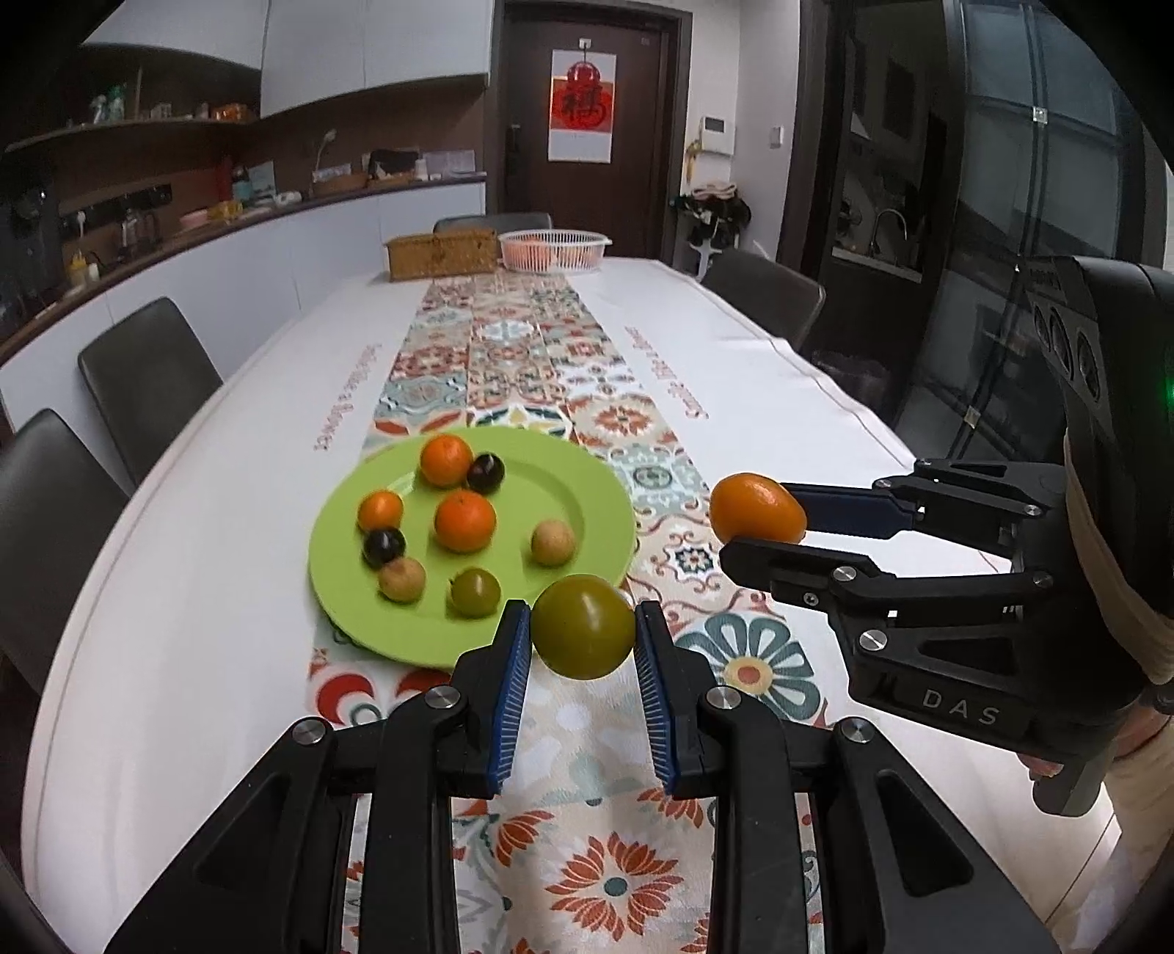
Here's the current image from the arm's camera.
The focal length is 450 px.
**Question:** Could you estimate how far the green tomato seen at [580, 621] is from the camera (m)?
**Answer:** 0.108m.

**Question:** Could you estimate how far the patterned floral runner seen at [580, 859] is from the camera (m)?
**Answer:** 0.152m.

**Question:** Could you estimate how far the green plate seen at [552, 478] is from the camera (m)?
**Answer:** 0.335m.

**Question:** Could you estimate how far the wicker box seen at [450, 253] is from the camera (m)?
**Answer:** 0.871m.

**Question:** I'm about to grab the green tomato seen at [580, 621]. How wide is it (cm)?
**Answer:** 2.8cm.

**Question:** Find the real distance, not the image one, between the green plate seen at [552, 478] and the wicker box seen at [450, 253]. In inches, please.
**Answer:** 31.6in.

